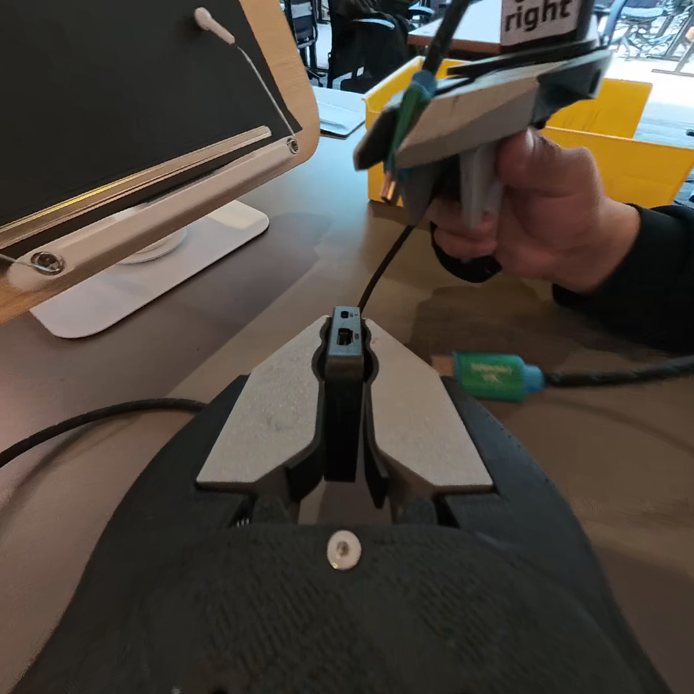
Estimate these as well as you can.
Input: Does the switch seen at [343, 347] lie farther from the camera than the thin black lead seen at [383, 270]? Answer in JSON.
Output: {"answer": false}
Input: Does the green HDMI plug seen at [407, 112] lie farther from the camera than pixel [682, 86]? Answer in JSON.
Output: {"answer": false}
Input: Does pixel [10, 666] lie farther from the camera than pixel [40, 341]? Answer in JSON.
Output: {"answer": false}
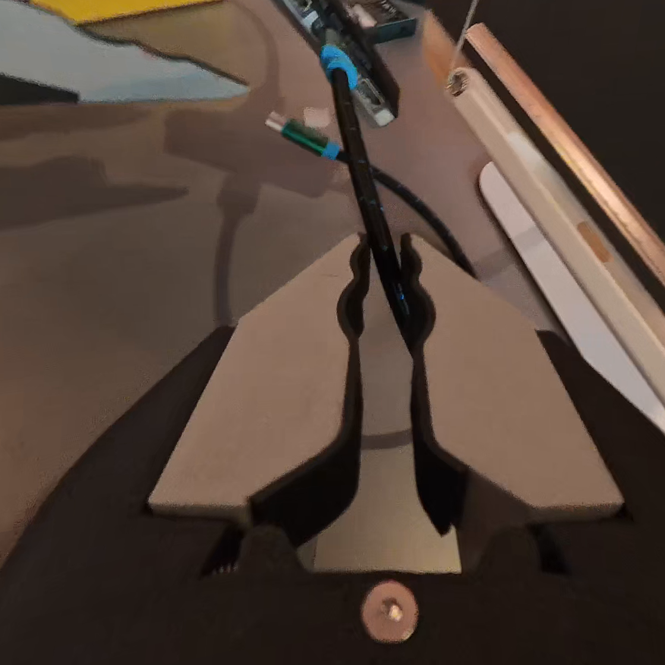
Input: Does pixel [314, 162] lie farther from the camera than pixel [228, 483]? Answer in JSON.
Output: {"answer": true}
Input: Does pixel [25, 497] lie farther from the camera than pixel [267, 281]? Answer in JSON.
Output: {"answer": false}
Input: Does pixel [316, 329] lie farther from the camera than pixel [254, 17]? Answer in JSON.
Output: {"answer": false}
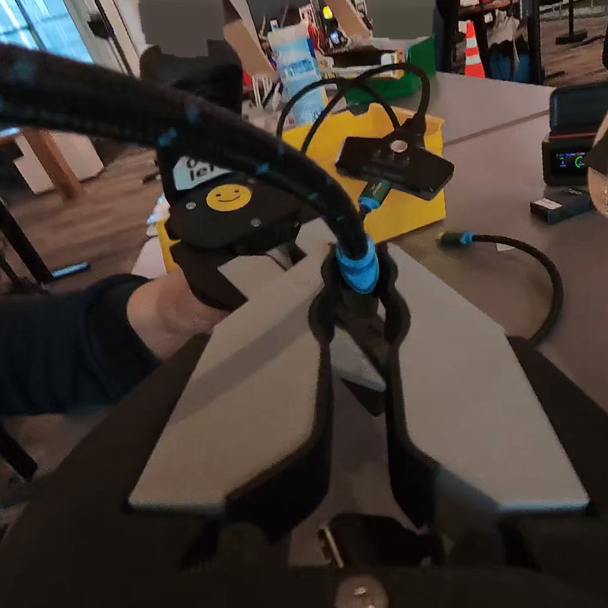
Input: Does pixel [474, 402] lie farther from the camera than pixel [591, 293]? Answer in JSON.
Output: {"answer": false}
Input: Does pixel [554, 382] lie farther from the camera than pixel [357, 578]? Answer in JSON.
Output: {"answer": true}
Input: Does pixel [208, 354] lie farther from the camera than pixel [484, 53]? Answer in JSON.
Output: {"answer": false}
